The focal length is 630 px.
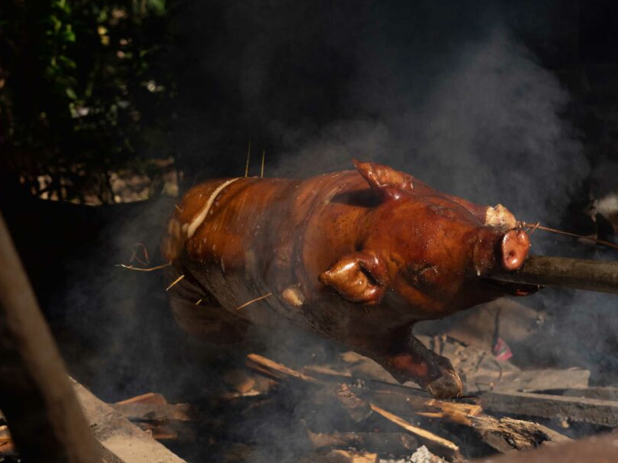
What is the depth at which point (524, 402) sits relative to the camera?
15.1 ft

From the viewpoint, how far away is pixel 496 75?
213 inches

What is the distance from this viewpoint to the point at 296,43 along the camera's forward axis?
6112mm

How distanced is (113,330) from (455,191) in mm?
3375

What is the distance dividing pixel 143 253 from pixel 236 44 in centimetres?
247

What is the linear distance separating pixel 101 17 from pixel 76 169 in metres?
1.78

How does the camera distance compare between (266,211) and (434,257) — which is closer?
(434,257)

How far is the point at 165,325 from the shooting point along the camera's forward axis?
5.83m

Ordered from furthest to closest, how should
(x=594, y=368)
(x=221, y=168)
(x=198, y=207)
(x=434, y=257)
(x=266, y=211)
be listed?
(x=221, y=168), (x=594, y=368), (x=198, y=207), (x=266, y=211), (x=434, y=257)

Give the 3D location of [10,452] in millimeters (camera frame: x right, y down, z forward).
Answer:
(-1982, 1473, 4227)

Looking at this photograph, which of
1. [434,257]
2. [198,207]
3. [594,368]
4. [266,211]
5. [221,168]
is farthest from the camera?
[221,168]

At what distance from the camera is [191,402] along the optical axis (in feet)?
17.9

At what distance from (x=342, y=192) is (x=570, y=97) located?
346 centimetres

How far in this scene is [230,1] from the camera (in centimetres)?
659

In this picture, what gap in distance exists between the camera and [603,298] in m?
5.43

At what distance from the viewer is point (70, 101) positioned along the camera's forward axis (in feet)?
23.8

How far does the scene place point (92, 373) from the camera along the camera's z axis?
18.6 ft

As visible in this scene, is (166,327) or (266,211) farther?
(166,327)

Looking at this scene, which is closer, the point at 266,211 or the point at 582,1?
the point at 266,211

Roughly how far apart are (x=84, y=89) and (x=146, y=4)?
4.24 ft

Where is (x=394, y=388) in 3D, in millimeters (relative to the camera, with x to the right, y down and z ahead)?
(673, 1241, 4974)

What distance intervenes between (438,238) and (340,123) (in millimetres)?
3569

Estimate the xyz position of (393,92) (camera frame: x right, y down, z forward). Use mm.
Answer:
(765, -1258, 5698)
